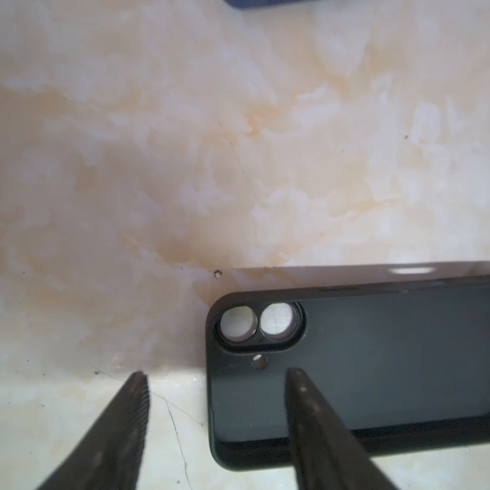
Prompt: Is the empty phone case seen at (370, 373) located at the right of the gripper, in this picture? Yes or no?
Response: Yes

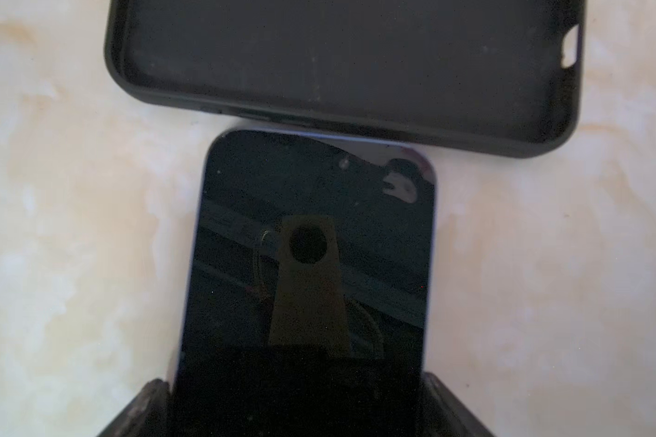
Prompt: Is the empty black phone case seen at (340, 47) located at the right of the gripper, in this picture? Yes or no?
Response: Yes

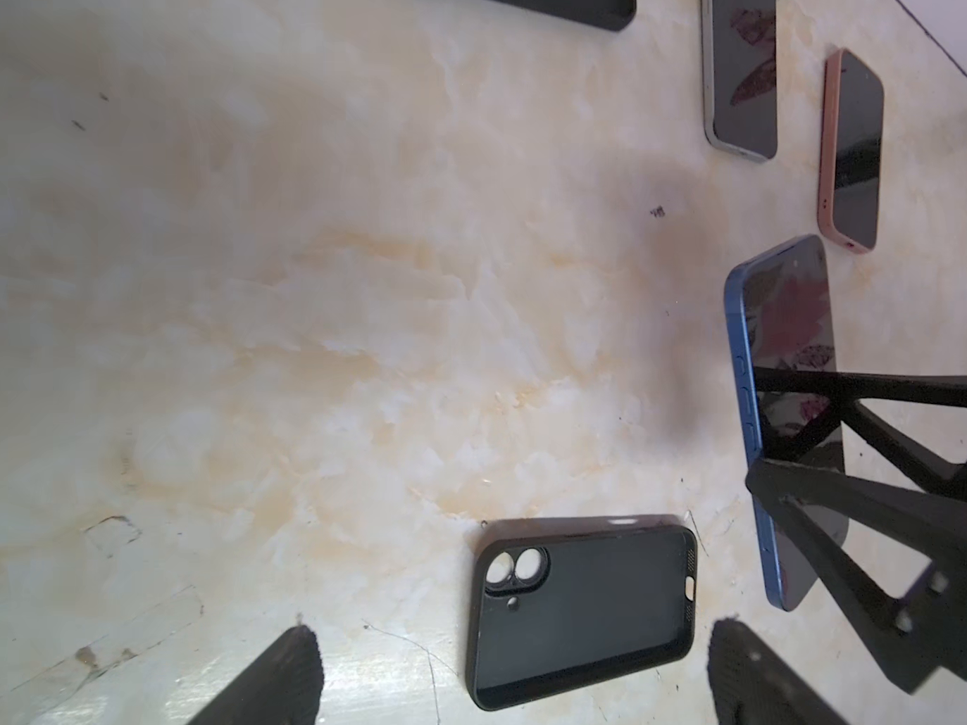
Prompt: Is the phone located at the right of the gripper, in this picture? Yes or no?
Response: Yes

